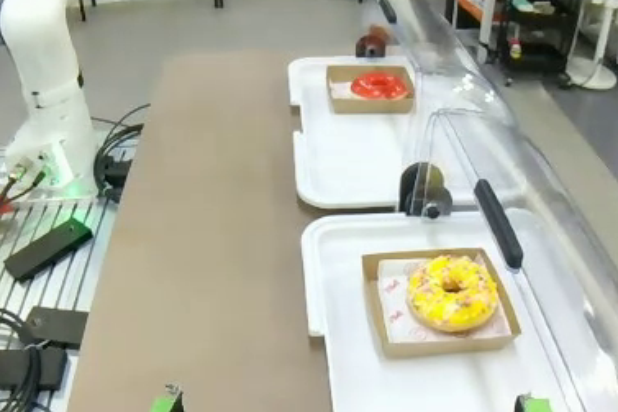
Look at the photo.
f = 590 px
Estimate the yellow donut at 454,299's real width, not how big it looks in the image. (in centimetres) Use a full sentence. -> The width across the yellow donut at 454,299 works out to 9.3 cm.
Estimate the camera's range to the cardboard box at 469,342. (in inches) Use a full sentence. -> The depth of the cardboard box at 469,342 is 22.4 in.
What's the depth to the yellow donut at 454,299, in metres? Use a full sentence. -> From the lens, the yellow donut at 454,299 is about 0.593 m away.
